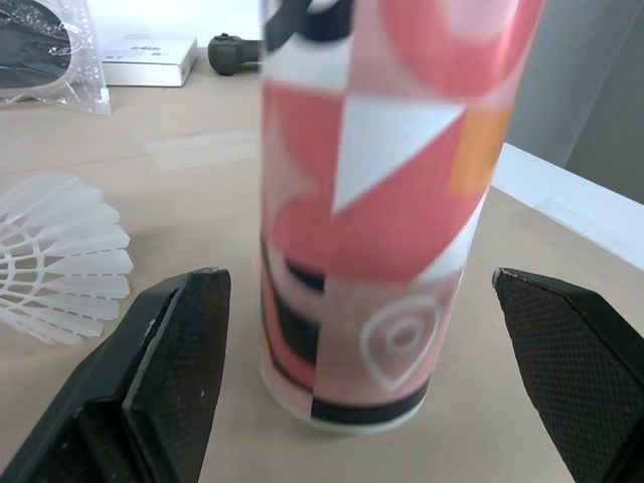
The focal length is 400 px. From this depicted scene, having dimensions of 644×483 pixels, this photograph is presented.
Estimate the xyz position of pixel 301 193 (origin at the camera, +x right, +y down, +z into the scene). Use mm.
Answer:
(-5, -11, 82)

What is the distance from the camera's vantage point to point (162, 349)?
6.2cm

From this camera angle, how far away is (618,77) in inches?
31.63

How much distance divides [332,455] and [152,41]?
0.501 metres

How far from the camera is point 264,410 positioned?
0.112 meters

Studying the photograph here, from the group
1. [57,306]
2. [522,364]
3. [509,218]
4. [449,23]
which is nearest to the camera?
[449,23]

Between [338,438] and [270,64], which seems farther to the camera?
[338,438]

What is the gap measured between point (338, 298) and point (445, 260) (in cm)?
2.6

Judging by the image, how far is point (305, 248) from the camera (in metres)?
0.087

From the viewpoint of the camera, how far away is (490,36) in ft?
0.216

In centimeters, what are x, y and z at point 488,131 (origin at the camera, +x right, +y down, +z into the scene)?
(3.2, -2.2, 7.5)

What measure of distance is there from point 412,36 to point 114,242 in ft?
0.405

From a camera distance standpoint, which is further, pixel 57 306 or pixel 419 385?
pixel 57 306

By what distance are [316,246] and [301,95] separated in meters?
0.031

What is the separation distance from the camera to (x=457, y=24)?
0.064 metres

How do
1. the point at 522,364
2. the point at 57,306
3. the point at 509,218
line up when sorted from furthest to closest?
the point at 509,218, the point at 57,306, the point at 522,364

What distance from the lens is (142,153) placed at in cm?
26.0

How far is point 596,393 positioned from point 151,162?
25.3 cm

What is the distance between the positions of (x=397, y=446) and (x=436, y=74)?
0.092 metres

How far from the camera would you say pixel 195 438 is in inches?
2.77

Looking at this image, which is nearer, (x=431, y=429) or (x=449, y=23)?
(x=449, y=23)

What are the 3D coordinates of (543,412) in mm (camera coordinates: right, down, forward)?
(46, 35, 81)

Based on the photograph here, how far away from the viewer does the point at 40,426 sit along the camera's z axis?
5.3 centimetres
